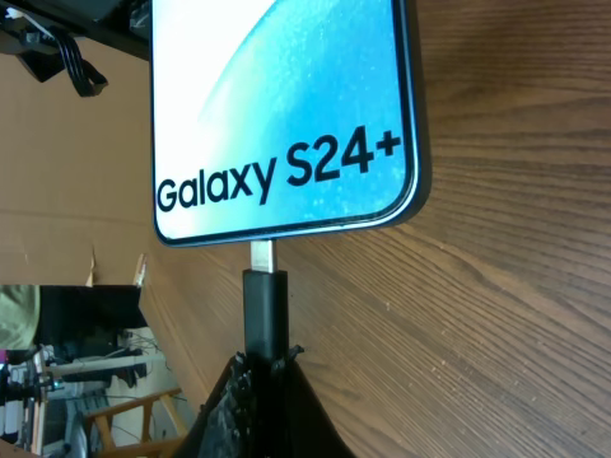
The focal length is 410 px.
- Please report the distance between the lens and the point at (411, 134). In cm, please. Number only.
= 7.3
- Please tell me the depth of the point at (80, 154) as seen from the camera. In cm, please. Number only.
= 75.0
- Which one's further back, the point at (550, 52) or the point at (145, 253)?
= point at (145, 253)
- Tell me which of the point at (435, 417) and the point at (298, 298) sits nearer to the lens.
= point at (435, 417)
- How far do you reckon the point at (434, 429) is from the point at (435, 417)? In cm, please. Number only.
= 0.9
